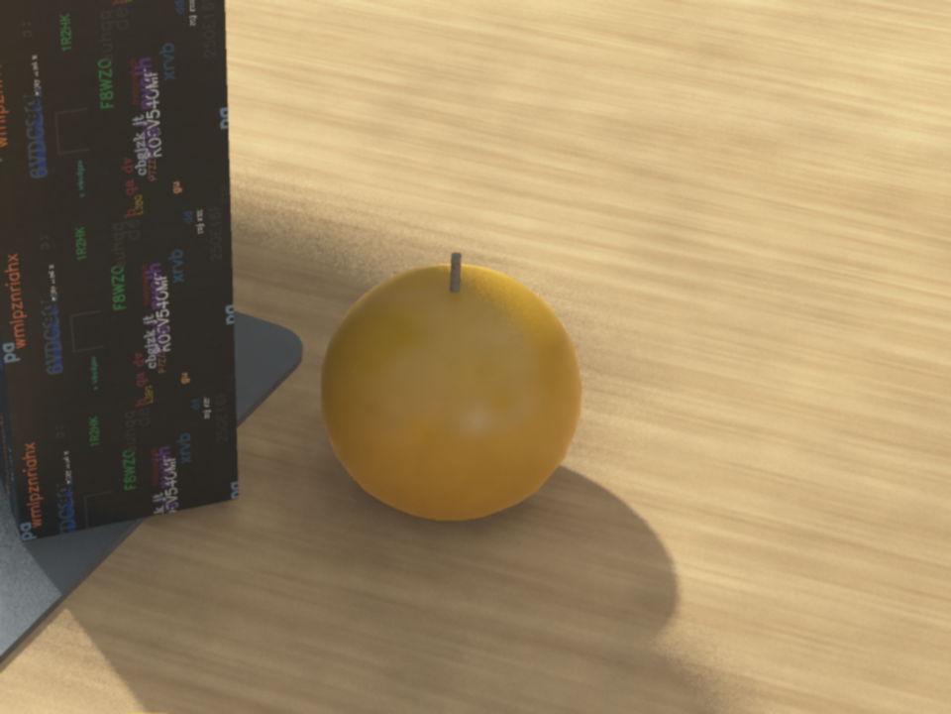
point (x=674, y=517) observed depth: 584 mm.
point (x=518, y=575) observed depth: 563 mm.
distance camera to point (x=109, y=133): 508 mm.
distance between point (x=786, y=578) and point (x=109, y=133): 199 mm.
